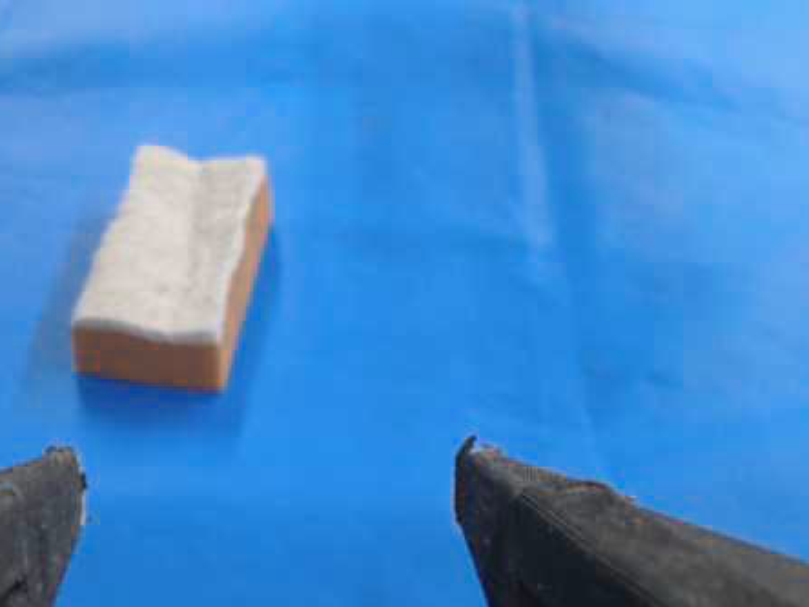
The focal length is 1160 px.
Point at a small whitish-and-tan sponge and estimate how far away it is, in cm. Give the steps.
Pixel: (163, 301)
Opposite edges: (101, 246), (250, 287)
Span in pixels = √((250 − 101)² + (287 − 246)²) = 155 px
True span ≈ 5.9 cm
Depth = focal length × true span / span in pixels = 1160 × 5.9 / 155 = 44.2 cm
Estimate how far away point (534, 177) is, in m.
0.515
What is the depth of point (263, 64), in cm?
57.4
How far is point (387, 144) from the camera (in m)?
0.530
